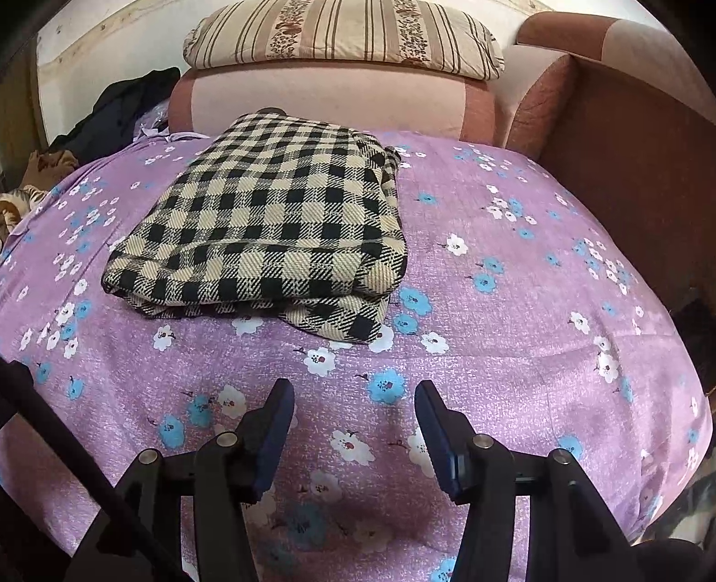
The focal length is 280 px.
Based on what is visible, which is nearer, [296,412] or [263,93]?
[296,412]

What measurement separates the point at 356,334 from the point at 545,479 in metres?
0.133

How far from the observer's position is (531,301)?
217mm

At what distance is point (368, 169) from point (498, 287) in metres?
0.148

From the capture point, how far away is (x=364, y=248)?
15.8 cm

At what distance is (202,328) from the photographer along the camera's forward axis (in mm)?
173

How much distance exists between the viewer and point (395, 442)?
133 mm

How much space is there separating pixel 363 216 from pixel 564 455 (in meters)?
0.174

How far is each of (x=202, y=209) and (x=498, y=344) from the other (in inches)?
9.63

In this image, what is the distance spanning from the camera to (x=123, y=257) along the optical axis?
0.150 meters

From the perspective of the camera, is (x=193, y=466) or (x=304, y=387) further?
(x=304, y=387)

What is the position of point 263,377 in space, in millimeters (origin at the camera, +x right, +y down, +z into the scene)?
(-55, 50, 153)

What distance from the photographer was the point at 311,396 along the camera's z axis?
14.8 centimetres

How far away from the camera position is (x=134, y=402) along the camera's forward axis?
0.126 metres

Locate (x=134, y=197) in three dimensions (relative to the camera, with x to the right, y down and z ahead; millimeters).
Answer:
(-331, -148, 309)

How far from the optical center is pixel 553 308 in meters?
0.212

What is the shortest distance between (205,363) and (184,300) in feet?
0.136

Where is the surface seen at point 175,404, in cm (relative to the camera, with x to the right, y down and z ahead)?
(-10.9, 6.5, 13.2)

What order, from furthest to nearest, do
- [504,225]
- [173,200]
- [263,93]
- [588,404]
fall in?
[263,93], [504,225], [173,200], [588,404]

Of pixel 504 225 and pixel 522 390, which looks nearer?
pixel 522 390

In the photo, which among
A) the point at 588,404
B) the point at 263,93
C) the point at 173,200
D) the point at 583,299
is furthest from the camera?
the point at 263,93

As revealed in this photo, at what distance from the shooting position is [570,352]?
0.176 metres

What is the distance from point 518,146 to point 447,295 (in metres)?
0.666
